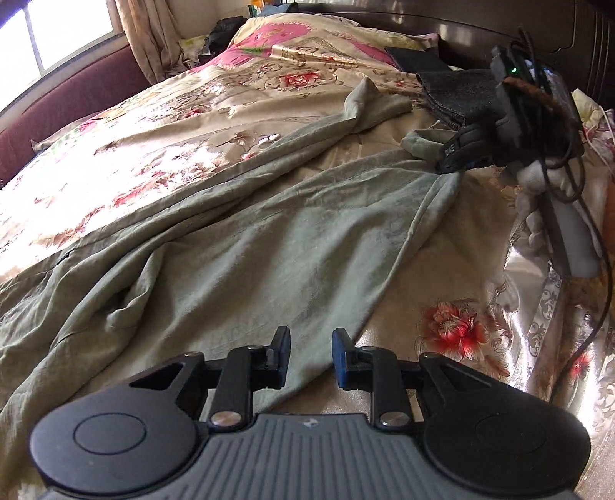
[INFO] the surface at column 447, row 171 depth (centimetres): 27
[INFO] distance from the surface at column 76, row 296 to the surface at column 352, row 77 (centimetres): 65
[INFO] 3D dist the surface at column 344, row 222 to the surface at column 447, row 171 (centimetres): 13
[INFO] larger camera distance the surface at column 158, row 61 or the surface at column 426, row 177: surface at column 158, row 61
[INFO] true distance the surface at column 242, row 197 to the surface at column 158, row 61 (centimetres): 209
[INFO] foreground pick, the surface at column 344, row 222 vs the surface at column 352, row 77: surface at column 344, row 222
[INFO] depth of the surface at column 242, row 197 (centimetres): 29
